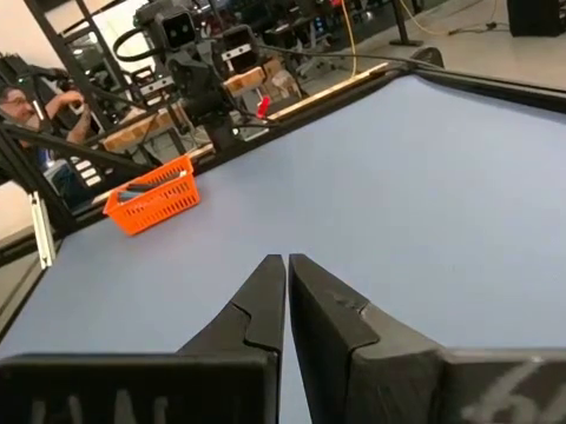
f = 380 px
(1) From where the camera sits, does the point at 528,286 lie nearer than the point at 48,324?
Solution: Yes
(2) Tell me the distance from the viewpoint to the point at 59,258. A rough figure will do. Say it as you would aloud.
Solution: Sixty-five centimetres
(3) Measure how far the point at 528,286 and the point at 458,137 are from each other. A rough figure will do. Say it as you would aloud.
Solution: Twenty-five centimetres
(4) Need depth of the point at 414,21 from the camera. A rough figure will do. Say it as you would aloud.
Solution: Four hundred sixty-four centimetres
